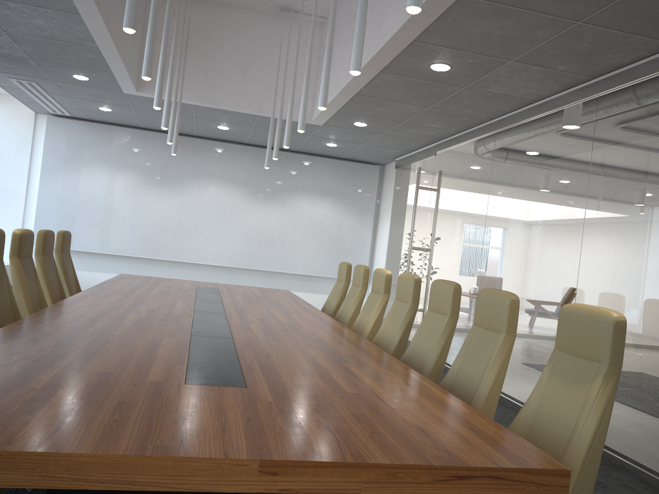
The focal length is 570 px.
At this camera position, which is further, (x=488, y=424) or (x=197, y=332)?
(x=197, y=332)

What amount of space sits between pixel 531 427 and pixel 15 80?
861 centimetres

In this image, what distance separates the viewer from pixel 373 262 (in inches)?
485

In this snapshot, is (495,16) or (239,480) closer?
(239,480)

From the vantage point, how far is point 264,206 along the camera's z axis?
11684 millimetres

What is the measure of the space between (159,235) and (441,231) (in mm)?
5624

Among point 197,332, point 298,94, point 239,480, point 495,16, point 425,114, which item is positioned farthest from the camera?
point 298,94

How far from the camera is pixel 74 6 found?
5.27 m

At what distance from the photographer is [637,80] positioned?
5078 millimetres

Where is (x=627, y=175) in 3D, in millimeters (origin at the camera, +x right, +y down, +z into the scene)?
(2648, -633, 5078)

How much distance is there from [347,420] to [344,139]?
8247 mm

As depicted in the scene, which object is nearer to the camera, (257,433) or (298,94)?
(257,433)

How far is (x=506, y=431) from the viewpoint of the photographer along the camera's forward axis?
7.40 feet

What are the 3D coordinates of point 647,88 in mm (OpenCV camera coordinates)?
(2764, -1378, 4957)

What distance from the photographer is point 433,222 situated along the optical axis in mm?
9254

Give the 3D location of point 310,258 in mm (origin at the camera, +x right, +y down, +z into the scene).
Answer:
(-396, 249, 11913)

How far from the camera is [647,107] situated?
4.93 m

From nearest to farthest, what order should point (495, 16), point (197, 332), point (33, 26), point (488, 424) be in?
1. point (488, 424)
2. point (197, 332)
3. point (495, 16)
4. point (33, 26)

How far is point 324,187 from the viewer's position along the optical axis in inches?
470

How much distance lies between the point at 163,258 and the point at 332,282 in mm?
3522

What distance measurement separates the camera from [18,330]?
3.12 meters

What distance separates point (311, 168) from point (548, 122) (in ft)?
20.3

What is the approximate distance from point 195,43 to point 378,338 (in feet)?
18.1
